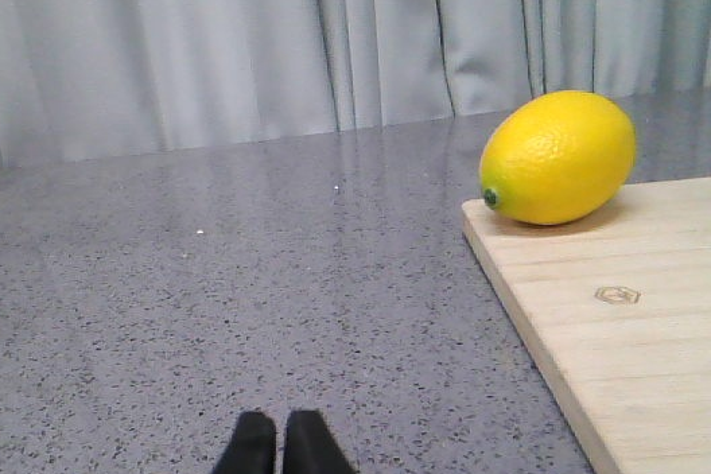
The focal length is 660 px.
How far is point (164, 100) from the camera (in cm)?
72.0
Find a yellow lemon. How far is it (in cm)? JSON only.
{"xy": [559, 155], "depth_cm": 32.7}
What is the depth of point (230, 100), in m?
0.713
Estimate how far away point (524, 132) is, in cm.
33.7
